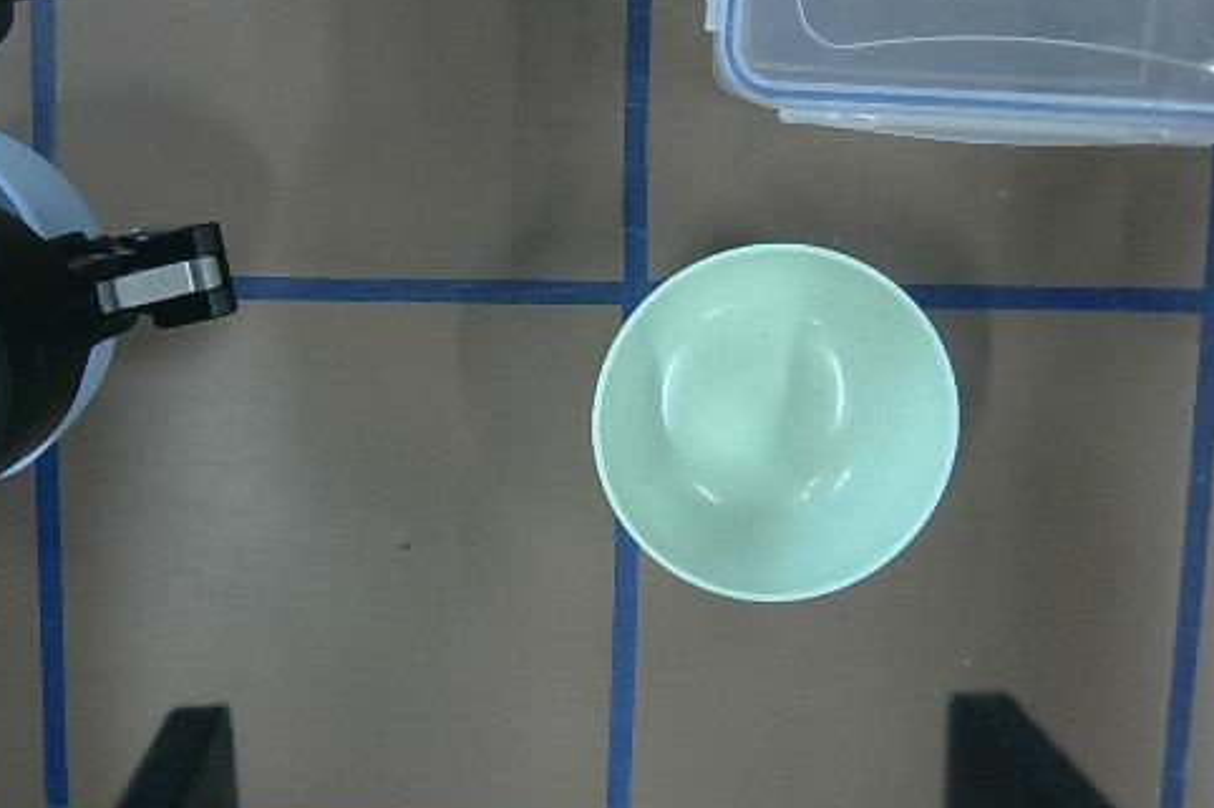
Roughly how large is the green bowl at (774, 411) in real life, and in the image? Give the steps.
Real size ≈ 13.2 cm
Edges: (593, 422), (958, 422)
Size in the image = 958 − 593 = 365 px
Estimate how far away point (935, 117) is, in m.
0.397
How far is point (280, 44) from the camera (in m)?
0.472
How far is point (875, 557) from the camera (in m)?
0.428
